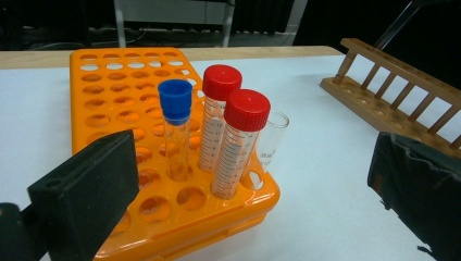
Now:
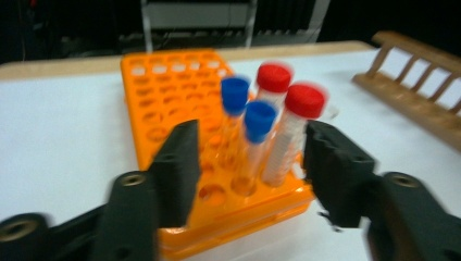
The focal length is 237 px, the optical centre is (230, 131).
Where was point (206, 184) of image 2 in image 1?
[149, 196]
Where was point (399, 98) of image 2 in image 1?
[363, 104]
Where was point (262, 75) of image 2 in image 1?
[208, 79]
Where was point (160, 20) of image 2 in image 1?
[134, 13]
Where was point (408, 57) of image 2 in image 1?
[371, 64]
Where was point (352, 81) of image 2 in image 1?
[320, 85]
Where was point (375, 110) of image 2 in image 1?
[340, 115]
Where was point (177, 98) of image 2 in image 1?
[130, 99]
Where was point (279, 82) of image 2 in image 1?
[226, 86]
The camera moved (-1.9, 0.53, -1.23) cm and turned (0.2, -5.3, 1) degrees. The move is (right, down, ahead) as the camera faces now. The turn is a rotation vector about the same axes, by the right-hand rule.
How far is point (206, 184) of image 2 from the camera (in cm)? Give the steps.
Match in image 1: (149, 196)
Lens distortion: small
With the camera's turn undone = (149, 196) rotated by (-0.2, 5.3, -1) degrees = (174, 196)
Disparity in x = 174 - 206 = -32 px
Pixels from centre = 174 - 230 = -56 px
Depth = (focal length * move right - pixels from centre * move ahead) / disparity = (237 * (-1.9) - (-56) * (-1.23)) / (-32) = (-450.3 - 68.88) / (-32) = -519.18 / (-32) = 16.2 cm
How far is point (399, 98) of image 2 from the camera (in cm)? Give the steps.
Match in image 1: (363, 104)
Lens distortion: small
With the camera's turn undone = (363, 104) rotated by (-0.2, 5.3, -1) degrees = (393, 101)
Disparity in x = 393 - 399 = -6 px, too small to triangulate
Estimated depth: about 35.9 cm
